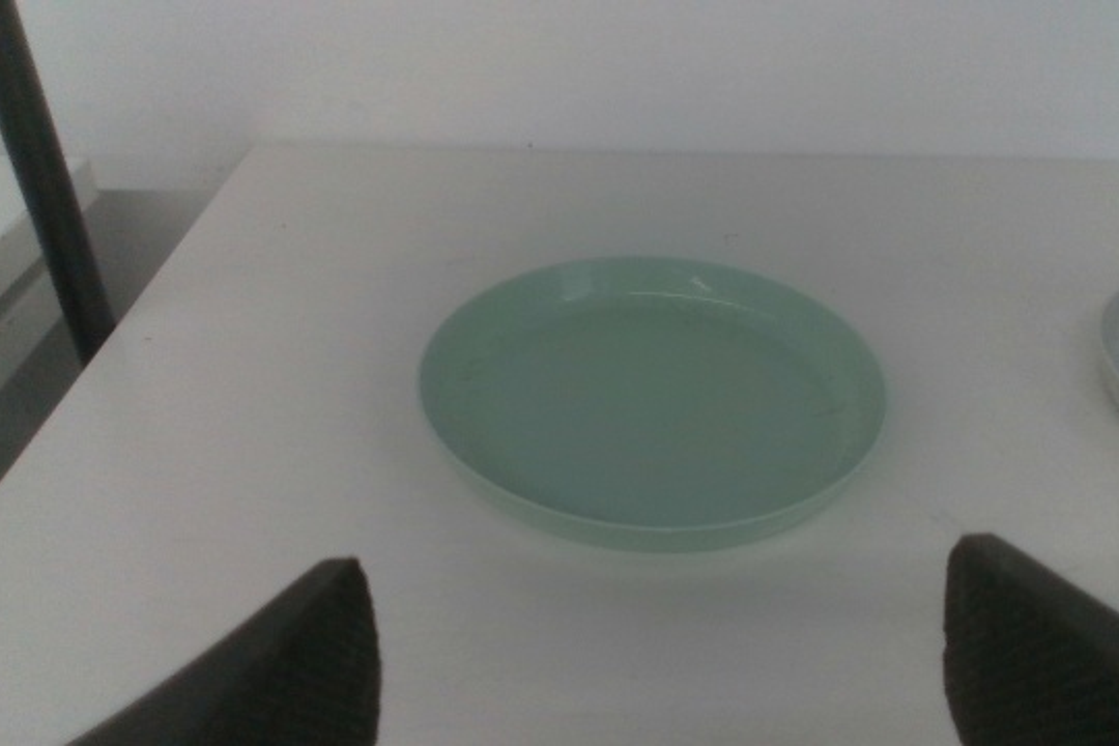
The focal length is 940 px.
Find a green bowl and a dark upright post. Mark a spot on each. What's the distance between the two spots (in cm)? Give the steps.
Green bowl: pixel (653, 394), depth ≈ 38.2 cm
Dark upright post: pixel (38, 175), depth ≈ 36.3 cm
Difference in the image plane ≈ 25.2 cm
Depth difference = 38.2 − 36.3 = 1.9 cm
Straight-line distance = √(difference in the image plane² + depth difference²) = √(25.2² + 1.9²) = 25.3 cm
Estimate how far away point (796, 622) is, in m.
0.288
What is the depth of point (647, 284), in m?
0.443
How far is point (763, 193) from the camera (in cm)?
56.3
